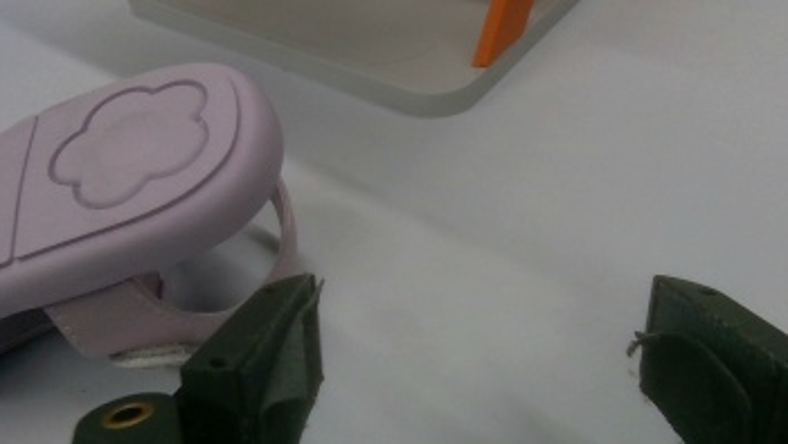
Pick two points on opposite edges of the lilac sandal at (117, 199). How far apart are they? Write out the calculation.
Physical size ≈ 7.1 cm
Edge pixels: (108, 85), (132, 361)
Apparent size = √((132 − 108)² + (361 − 85)²) = 277 px
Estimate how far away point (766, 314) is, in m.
0.153
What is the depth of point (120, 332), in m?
0.121
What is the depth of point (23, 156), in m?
0.115
